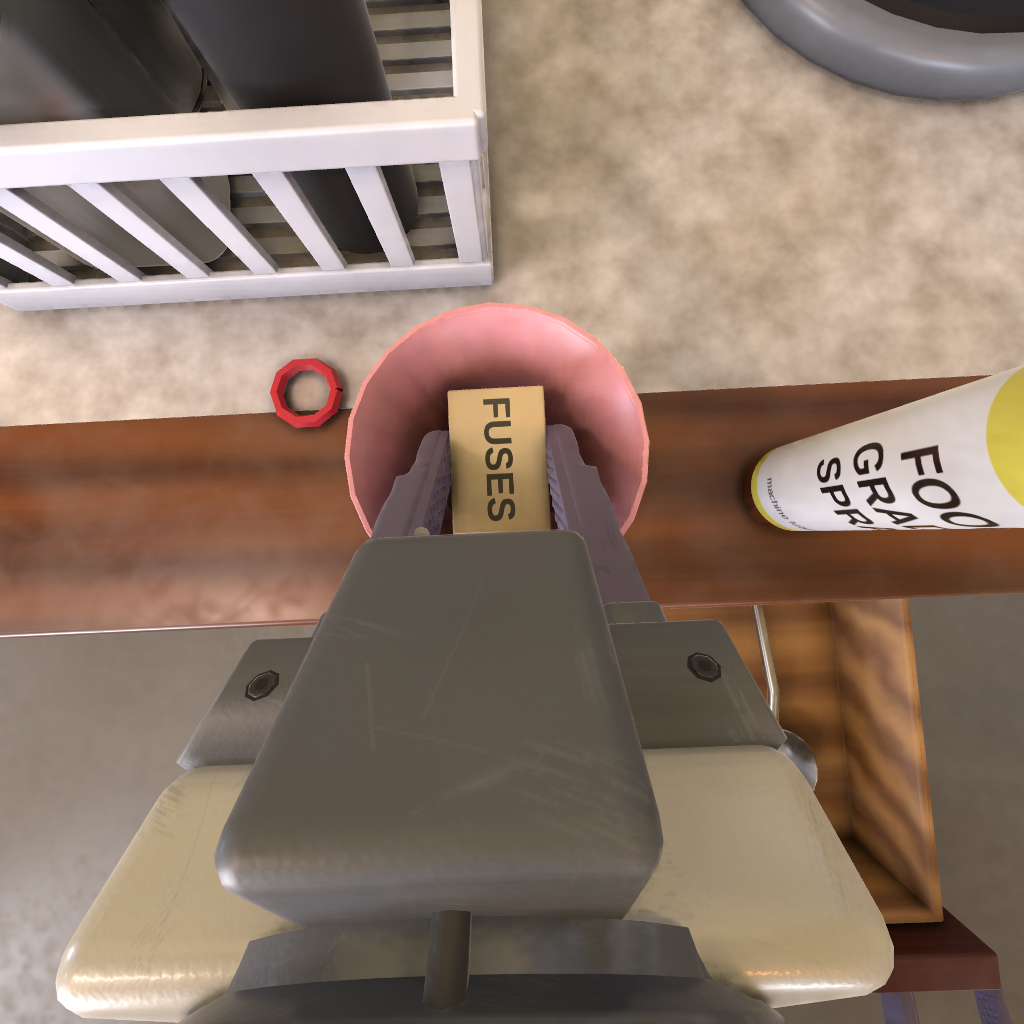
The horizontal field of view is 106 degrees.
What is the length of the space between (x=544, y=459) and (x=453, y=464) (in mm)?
37

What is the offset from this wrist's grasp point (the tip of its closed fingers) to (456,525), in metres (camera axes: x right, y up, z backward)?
(-0.017, -0.035, 0.012)

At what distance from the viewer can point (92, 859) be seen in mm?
947

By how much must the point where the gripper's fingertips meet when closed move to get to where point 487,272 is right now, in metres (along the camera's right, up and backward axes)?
(-0.009, 0.117, -0.065)

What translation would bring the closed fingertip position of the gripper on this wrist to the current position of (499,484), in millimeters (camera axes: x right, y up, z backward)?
(1, -18, 12)

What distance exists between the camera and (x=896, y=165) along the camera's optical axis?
0.24 meters

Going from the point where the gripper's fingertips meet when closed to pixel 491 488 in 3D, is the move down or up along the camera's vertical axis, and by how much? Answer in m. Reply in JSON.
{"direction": "down", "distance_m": 0.020}

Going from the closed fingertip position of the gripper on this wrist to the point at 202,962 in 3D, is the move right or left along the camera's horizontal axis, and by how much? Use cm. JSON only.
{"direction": "left", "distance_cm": 2.3}

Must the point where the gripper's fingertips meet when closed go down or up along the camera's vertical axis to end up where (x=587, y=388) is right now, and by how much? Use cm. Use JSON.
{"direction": "up", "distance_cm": 2.1}

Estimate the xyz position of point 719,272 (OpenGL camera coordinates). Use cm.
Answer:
(13.2, 15.2, -24.1)

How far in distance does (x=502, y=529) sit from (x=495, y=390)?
0.188ft

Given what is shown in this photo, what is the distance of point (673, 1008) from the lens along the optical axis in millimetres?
28

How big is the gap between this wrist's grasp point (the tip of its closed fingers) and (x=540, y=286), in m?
0.14

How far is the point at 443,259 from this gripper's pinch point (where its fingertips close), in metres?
0.14

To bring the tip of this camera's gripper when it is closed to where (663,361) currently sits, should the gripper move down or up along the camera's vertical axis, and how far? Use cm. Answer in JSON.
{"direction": "up", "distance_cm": 6.5}

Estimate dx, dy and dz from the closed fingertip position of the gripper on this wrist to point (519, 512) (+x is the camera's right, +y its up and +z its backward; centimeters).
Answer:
(0.9, -2.9, 1.2)

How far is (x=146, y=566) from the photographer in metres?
0.24

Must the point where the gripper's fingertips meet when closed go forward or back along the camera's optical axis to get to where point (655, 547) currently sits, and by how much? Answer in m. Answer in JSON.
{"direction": "forward", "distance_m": 0.066}

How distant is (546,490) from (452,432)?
0.04m

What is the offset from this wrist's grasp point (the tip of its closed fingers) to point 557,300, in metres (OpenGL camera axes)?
(0.035, 0.106, -0.076)
